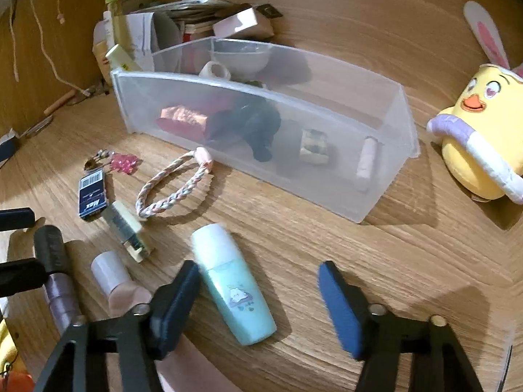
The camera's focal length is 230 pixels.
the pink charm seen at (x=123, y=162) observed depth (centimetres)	18.0
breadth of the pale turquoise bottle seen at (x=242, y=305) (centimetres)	2.3
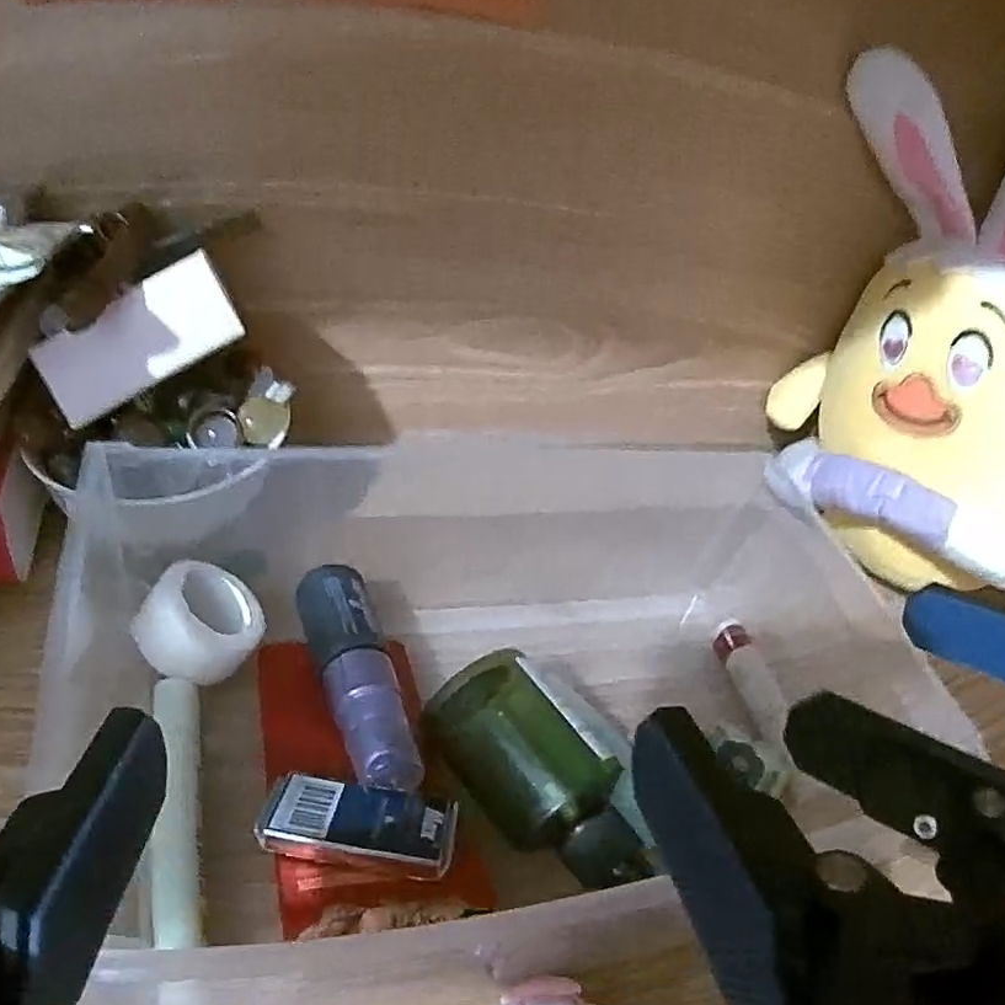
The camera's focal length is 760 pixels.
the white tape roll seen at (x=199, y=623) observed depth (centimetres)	22.9
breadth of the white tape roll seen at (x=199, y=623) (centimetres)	3.7
